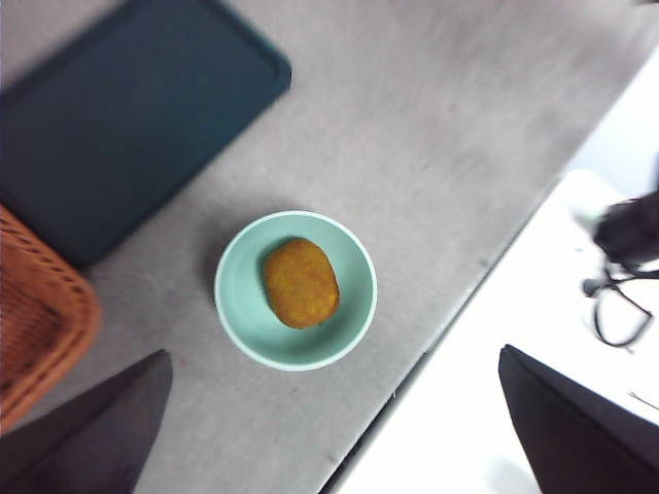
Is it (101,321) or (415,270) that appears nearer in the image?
(101,321)

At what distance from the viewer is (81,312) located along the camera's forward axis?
1.014 feet

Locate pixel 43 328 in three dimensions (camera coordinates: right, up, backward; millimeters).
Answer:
(-220, -61, -352)

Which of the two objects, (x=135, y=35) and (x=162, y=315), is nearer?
(x=162, y=315)

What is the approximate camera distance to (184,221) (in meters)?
0.40

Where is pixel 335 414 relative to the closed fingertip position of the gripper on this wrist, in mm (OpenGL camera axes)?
(-3, -107, -259)

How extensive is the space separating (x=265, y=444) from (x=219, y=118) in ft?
0.93

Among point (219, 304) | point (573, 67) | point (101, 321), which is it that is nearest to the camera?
point (219, 304)

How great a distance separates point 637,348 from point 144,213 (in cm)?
46.0

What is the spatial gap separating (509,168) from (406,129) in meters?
0.11

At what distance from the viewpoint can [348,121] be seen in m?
0.45

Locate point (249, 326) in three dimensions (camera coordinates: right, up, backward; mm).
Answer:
(-69, -63, -369)

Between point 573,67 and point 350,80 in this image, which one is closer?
point 350,80

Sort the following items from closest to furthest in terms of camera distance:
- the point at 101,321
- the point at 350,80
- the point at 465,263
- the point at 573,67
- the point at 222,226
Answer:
the point at 101,321 < the point at 222,226 < the point at 465,263 < the point at 350,80 < the point at 573,67

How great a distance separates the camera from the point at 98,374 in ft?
1.18

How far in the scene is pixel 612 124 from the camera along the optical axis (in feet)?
1.66

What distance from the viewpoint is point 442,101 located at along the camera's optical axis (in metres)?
0.48

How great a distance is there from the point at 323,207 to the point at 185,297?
14.4cm

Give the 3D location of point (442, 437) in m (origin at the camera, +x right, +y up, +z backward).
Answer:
(0.087, -0.158, -0.389)

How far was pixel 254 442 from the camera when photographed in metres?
0.37

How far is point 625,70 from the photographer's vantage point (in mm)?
530

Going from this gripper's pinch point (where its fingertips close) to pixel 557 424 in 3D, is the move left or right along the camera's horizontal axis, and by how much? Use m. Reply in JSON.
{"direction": "right", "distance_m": 0.043}

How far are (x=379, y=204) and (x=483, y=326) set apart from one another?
14.6 centimetres

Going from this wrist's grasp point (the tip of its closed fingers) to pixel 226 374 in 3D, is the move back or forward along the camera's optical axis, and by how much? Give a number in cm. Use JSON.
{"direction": "forward", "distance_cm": 25.4}

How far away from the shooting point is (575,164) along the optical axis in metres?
0.49

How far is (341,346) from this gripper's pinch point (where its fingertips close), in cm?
23.2

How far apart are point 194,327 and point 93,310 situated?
86 millimetres
